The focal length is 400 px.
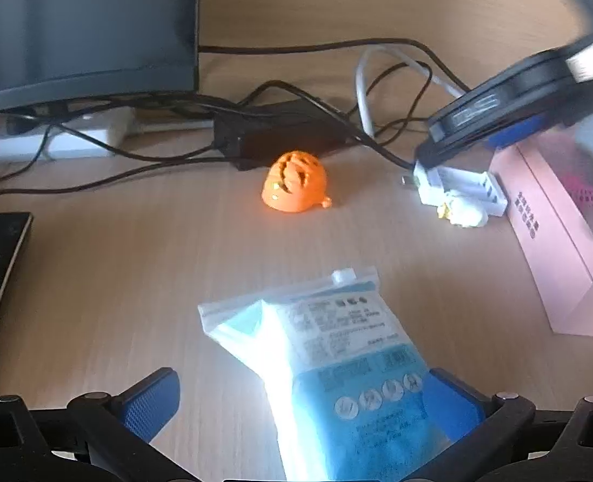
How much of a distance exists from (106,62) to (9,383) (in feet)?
0.650

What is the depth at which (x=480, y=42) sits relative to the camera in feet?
1.144

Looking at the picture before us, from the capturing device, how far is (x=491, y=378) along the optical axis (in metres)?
0.197

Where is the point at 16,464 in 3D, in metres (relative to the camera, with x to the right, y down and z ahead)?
(-0.053, 0.040, 0.053)

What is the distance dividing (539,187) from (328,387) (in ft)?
0.781

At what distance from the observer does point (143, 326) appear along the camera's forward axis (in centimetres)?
20.6

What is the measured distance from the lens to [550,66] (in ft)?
0.437

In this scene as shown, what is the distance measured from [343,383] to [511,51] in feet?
1.289

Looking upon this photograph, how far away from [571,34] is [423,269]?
0.344 m

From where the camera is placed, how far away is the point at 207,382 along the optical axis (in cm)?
18.5

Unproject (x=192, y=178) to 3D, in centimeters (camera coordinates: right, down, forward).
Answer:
(-8.3, -5.1, 31.4)

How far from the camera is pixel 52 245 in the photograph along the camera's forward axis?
0.806ft

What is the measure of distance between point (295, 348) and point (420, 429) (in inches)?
2.29

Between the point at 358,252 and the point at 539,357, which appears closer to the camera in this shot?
the point at 539,357

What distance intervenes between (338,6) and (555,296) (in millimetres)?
306

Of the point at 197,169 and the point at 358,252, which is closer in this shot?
the point at 358,252

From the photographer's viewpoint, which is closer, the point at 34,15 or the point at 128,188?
the point at 34,15

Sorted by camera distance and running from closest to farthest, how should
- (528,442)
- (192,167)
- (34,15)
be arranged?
(528,442)
(34,15)
(192,167)

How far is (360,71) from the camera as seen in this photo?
305mm

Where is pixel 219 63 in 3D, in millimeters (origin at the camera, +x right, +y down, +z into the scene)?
(-75, -175, 365)

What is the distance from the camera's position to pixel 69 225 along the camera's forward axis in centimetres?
26.1

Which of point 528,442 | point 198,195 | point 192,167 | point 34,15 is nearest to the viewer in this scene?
point 528,442

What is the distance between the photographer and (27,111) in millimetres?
308
